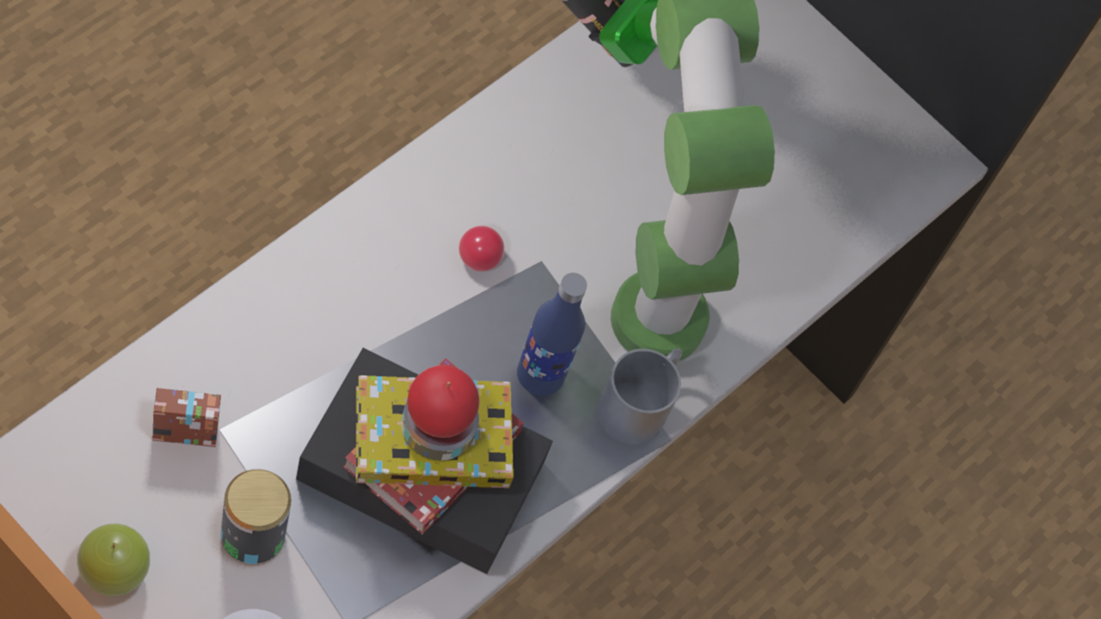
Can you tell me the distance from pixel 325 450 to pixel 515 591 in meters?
0.872

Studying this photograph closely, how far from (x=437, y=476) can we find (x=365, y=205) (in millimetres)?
439

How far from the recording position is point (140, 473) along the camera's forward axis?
266.3cm

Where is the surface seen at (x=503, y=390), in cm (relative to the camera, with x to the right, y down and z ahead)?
(-5.4, 9.3, 264.9)

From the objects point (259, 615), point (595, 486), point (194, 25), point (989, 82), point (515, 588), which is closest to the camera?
point (259, 615)

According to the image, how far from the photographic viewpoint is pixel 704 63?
2.626 metres

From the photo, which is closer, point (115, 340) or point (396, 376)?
point (396, 376)

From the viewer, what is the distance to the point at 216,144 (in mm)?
3716

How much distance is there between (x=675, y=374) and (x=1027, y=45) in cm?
61.2

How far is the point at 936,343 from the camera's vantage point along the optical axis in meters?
3.768

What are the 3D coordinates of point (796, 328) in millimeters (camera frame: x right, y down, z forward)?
(309, 24, 2898)

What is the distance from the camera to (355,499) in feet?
8.731

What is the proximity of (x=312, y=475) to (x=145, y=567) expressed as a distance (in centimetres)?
22.2

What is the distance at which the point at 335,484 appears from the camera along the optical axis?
8.697 ft

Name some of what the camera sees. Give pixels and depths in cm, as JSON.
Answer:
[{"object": "book", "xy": [409, 467], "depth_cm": 258.5}, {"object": "ball", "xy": [481, 248], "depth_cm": 281.5}]

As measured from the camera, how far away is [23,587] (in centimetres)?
205.8

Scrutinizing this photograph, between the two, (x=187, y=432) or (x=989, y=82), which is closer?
(x=187, y=432)

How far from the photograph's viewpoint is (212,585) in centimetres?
261.5
